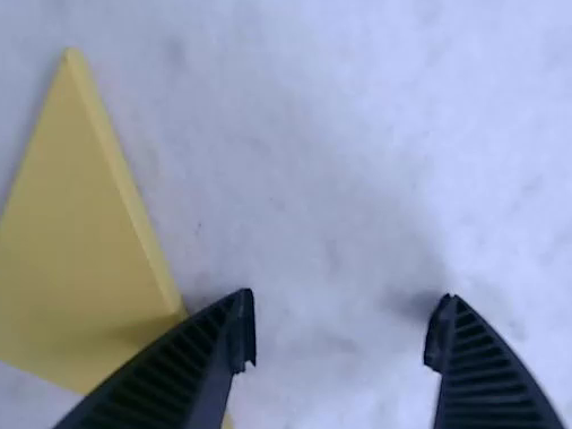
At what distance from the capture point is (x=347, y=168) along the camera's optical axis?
11.5 centimetres

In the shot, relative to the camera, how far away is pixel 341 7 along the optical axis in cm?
10.8

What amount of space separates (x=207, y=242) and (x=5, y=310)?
4.9cm

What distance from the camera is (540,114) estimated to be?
11.8 centimetres

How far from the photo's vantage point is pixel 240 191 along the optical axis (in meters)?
0.115

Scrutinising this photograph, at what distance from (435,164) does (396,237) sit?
19 millimetres

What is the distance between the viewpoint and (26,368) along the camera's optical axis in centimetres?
12.1

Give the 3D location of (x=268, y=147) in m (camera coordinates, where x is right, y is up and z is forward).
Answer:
(-0.004, 0.015, 0.114)

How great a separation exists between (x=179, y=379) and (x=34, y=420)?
5.8 centimetres

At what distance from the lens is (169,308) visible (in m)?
0.119

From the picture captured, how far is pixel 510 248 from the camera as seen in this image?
0.125 meters

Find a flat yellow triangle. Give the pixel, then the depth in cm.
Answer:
[74, 246], 11.4 cm

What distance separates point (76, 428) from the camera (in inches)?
3.32

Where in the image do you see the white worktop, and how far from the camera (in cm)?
(412, 131), 11.6 cm

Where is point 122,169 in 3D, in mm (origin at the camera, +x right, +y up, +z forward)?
(-36, 10, 112)

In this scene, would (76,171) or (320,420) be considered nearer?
(76,171)

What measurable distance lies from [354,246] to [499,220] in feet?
0.115
